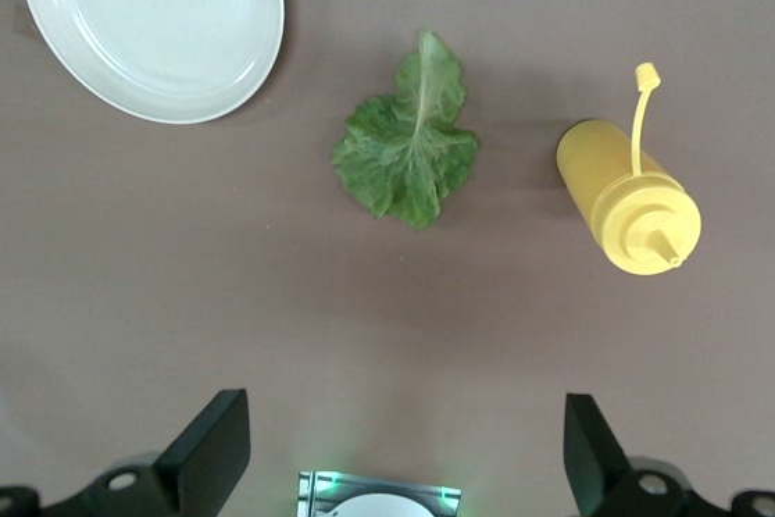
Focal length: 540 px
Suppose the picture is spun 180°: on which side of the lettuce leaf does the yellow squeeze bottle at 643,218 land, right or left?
left
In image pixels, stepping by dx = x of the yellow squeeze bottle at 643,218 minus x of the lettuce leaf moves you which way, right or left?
right
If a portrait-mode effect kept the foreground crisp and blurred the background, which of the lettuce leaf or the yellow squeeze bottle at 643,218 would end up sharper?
the yellow squeeze bottle
